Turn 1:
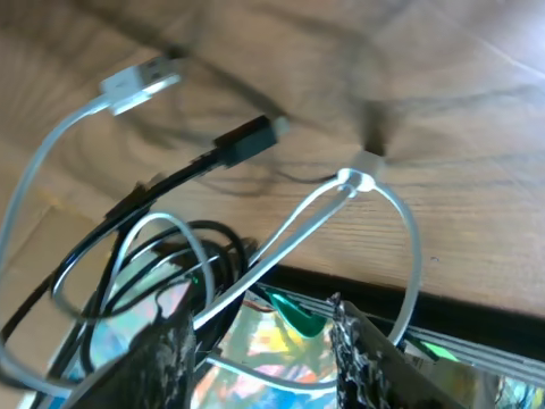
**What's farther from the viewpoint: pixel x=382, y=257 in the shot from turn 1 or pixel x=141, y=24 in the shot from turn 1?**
Pixel x=382, y=257 in the shot from turn 1

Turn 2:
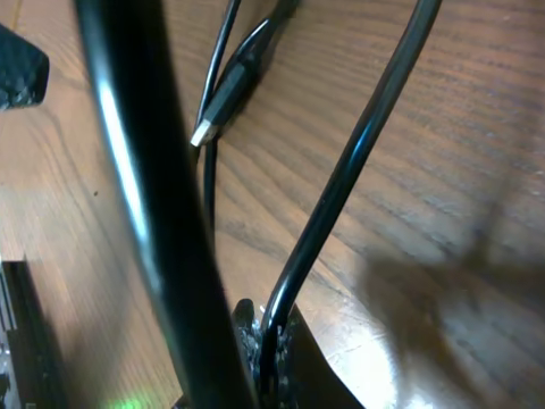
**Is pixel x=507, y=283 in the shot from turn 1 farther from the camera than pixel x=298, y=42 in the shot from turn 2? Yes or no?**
Yes

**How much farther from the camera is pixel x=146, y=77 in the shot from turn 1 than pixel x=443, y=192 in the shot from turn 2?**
2.3 cm

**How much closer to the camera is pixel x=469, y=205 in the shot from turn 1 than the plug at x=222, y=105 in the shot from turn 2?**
3.3 cm

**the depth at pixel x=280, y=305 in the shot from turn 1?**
35.3 cm

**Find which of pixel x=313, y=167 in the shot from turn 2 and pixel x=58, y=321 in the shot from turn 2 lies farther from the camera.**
Pixel x=58, y=321 in the shot from turn 2

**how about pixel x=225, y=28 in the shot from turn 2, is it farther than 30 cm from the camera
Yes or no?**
No

